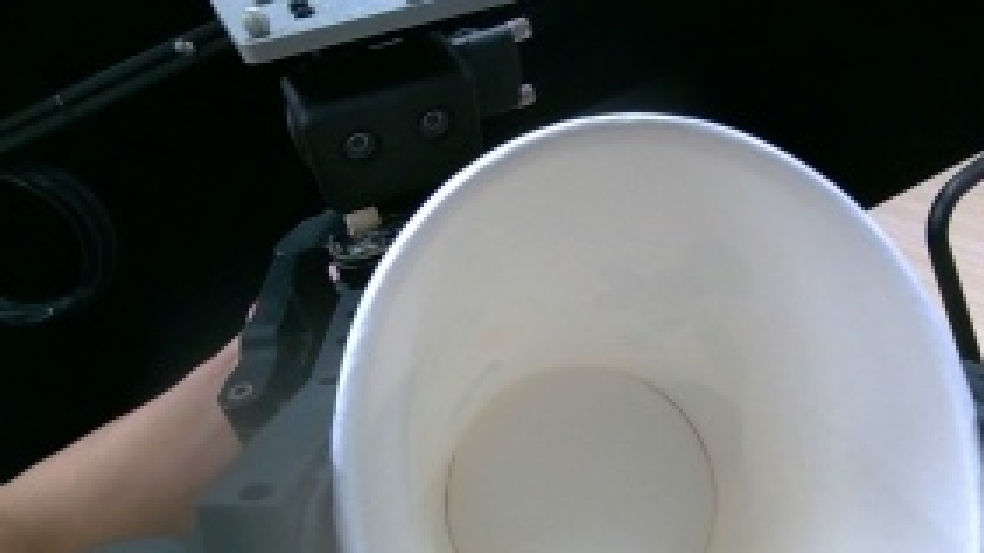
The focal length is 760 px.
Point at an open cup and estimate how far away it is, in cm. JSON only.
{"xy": [583, 498], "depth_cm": 13.3}
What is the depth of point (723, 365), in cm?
11.7
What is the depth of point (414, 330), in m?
0.08
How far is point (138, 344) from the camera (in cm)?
103.5
